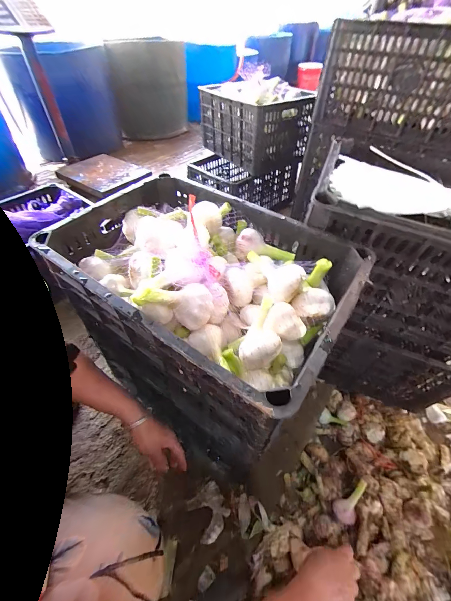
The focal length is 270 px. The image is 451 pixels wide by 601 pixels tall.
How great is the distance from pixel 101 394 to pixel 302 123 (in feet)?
3.609

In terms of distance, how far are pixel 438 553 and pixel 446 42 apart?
1.115 m

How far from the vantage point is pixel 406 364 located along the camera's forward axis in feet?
1.927

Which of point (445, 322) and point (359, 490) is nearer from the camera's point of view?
point (445, 322)

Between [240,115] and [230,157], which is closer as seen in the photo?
[240,115]

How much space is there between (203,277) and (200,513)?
492mm

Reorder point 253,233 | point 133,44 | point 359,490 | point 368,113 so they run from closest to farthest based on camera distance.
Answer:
point 253,233 → point 359,490 → point 368,113 → point 133,44

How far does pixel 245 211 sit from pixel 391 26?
0.618 m

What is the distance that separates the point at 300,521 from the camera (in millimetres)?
562

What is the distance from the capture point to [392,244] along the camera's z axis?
1.390ft

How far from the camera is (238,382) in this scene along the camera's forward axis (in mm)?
267

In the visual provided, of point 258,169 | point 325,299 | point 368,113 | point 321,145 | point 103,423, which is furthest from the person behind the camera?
point 258,169

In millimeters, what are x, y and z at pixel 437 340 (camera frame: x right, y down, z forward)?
(402, 76, 511)

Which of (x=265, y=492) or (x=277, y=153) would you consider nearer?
(x=265, y=492)

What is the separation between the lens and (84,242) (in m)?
0.461

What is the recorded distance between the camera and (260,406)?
0.253 m

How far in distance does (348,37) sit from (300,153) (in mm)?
420

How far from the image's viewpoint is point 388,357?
23.38 inches

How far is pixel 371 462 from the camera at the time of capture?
63.4 cm

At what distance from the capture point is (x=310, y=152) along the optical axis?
2.922ft

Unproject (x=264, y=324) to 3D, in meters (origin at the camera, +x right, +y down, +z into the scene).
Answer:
(0.049, 0.030, 0.339)

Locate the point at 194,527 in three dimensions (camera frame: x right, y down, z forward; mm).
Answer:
(-60, 443, 526)

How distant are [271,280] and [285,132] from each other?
2.718 ft
